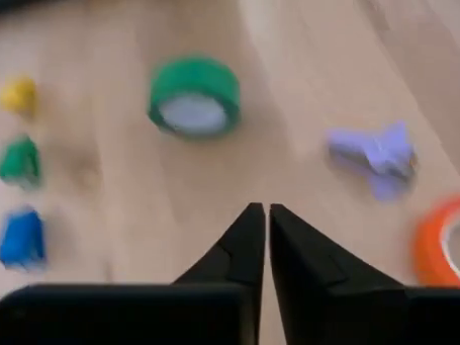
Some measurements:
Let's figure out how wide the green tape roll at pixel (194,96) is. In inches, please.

2.2

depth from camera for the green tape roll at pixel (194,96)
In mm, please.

200

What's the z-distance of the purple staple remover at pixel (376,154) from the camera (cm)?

18.5

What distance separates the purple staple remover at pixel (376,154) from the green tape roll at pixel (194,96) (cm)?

11.2

